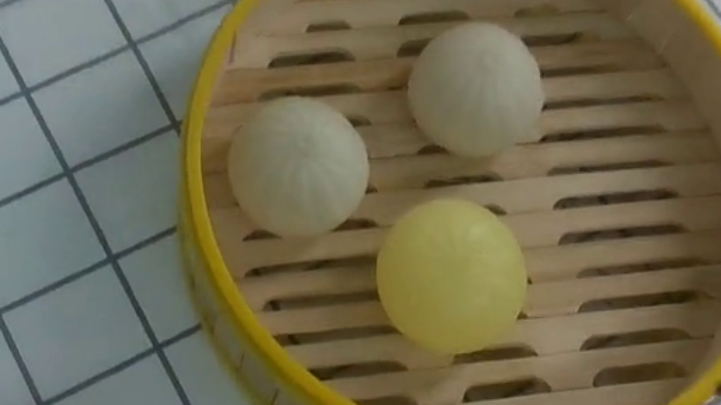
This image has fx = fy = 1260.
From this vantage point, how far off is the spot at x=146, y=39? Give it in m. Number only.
0.525
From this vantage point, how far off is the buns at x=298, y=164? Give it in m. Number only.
0.446
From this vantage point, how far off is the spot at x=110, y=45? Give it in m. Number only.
0.522
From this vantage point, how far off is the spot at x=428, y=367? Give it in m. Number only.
0.464
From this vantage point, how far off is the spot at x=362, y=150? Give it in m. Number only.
0.467
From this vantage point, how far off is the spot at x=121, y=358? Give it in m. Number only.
0.477
